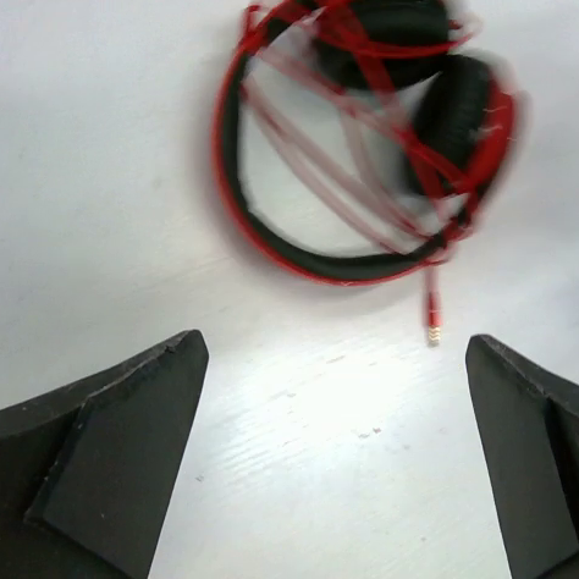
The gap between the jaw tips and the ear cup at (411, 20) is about 0.203m.
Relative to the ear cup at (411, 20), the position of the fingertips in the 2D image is lower.
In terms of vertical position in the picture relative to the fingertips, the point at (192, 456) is further down.
